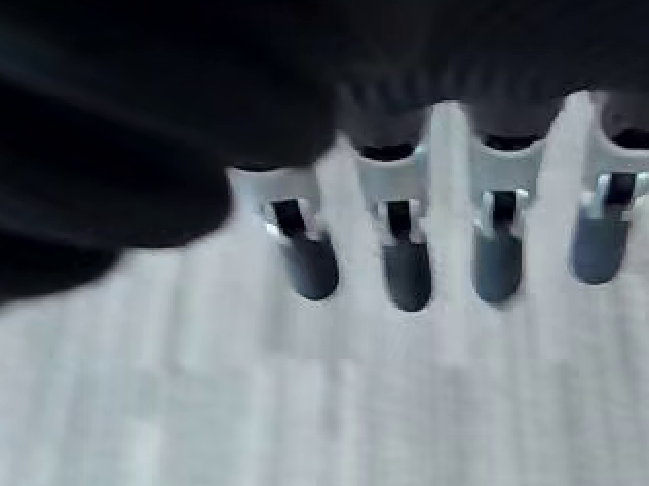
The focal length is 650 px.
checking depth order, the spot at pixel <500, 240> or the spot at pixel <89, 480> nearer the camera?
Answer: the spot at pixel <500, 240>
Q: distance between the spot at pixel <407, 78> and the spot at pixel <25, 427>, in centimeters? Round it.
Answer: around 80 cm
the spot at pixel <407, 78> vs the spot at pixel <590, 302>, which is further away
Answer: the spot at pixel <590, 302>
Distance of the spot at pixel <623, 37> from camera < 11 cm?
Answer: yes
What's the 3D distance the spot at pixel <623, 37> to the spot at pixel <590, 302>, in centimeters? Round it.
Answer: around 67 cm
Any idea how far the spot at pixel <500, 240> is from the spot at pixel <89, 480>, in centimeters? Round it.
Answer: around 67 cm
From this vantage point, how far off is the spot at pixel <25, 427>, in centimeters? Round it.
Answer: around 76 cm
